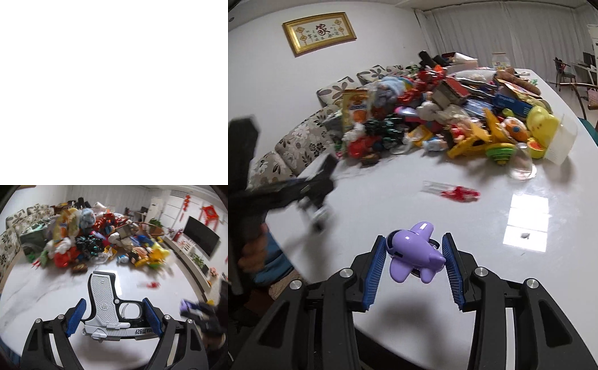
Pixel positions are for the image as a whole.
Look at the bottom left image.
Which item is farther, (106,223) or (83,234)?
(106,223)

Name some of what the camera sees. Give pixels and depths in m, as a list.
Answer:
- white counter (42, 287): 0.163 m

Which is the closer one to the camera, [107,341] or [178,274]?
[107,341]

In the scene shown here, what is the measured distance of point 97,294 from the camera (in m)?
0.099

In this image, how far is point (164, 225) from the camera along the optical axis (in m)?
2.576

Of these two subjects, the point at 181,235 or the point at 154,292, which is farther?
the point at 181,235

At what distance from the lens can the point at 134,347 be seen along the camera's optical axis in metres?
0.127

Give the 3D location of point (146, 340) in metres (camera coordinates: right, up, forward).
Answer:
(0.064, -0.130, 0.139)

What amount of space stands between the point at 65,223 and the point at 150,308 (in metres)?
0.272

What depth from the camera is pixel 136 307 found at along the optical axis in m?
0.190

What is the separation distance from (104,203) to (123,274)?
471.4 centimetres

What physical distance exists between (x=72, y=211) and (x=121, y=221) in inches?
7.05

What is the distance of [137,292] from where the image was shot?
218 mm

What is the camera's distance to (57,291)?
0.171 meters

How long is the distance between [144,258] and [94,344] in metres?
0.280

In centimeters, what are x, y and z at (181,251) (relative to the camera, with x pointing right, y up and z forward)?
(206.0, 80.4, 207.9)

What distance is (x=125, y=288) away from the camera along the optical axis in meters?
0.219

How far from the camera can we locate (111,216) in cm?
27.3
